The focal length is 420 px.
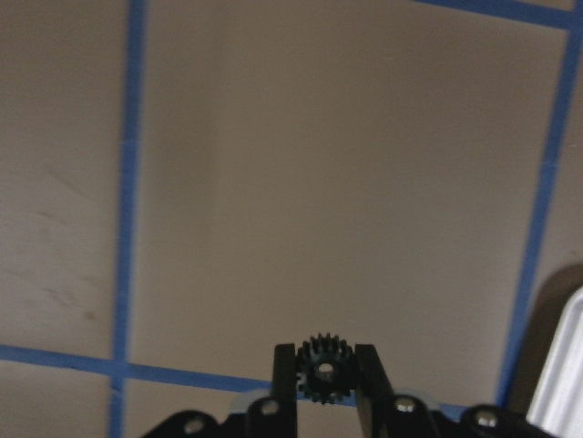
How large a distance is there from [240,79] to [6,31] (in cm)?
12.9

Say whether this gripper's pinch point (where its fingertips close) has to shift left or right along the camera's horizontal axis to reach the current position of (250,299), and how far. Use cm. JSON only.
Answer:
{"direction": "left", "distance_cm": 3.9}

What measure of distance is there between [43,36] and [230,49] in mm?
101

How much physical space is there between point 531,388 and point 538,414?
0.018m

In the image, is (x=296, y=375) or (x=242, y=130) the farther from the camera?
(x=242, y=130)

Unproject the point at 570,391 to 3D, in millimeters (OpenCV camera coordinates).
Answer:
(178, 114, 272)

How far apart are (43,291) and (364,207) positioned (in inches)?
7.85

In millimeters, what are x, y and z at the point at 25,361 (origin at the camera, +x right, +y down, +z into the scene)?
(-169, 91, 260)

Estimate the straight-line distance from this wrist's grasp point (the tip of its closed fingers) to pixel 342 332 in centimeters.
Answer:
10.5

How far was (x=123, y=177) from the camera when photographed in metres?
0.242

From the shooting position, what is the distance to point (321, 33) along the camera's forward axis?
0.756 ft

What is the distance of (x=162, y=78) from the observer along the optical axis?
233 mm

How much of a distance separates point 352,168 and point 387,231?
0.043 meters

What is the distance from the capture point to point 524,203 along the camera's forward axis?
251 millimetres

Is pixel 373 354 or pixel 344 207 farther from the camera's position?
pixel 344 207

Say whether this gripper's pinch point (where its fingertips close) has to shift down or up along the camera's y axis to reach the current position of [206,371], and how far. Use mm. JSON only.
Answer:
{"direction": "down", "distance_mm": 38}

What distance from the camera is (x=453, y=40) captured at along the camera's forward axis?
23.3 centimetres

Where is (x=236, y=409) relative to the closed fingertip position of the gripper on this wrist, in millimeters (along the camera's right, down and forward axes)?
(-28, -4, -37)

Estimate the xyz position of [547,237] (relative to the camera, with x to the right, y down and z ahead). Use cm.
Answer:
(15.2, 1.3, 25.5)

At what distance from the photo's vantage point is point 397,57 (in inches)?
9.21

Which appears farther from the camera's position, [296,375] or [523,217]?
[523,217]

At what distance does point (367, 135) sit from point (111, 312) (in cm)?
18.6

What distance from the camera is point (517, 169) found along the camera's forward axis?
0.810 feet

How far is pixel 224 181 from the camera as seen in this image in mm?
244

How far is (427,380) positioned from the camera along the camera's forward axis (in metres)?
0.270
